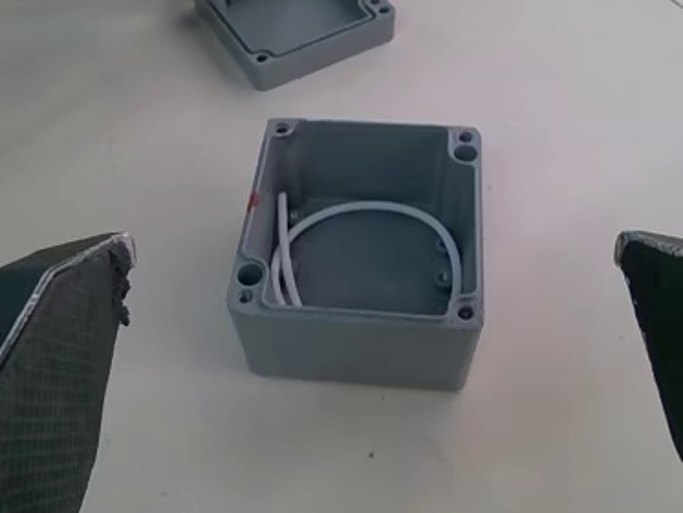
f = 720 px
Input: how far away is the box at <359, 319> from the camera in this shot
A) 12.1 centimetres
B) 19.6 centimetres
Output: B
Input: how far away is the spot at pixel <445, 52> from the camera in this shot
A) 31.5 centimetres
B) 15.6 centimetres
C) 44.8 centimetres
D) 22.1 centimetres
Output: A
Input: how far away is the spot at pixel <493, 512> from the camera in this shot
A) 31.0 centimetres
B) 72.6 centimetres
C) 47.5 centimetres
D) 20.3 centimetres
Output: D
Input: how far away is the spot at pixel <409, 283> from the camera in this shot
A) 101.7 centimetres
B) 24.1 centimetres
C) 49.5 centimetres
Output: B
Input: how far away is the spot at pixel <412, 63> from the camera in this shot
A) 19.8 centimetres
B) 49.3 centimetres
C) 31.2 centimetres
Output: C
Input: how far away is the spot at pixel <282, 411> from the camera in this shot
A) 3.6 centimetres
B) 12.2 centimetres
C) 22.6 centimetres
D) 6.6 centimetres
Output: C
